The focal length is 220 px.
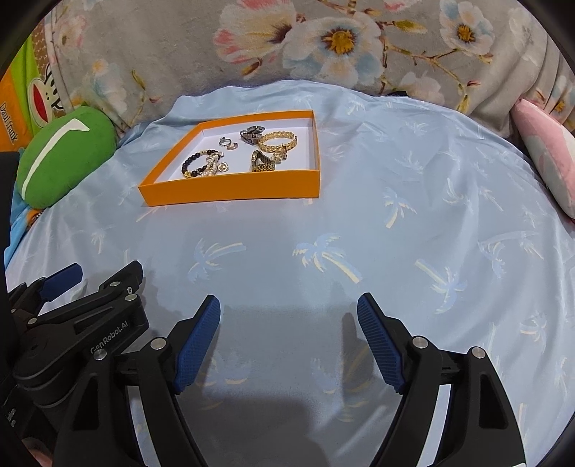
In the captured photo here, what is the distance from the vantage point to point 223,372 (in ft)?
0.362

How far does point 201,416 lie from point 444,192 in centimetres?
29.7

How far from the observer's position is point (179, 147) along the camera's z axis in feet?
0.945

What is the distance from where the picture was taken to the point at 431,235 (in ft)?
0.551

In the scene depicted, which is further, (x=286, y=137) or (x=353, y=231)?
(x=286, y=137)

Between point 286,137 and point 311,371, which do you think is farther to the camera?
point 286,137

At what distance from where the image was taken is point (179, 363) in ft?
0.206

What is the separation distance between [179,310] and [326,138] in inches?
11.46

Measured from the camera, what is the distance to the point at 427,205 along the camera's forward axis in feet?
0.647

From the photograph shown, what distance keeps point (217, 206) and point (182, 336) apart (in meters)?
0.162

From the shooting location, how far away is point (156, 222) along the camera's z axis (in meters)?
0.209

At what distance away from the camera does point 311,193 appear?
20.9 centimetres

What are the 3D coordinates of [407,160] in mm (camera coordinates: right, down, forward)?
(160, -109, 255)

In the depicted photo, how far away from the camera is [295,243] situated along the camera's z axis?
0.576 ft

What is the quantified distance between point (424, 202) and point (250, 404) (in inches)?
9.18

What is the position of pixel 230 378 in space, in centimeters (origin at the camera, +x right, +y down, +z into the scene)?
(-3.3, 7.9, 10.8)

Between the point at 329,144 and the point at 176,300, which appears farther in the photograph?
the point at 329,144
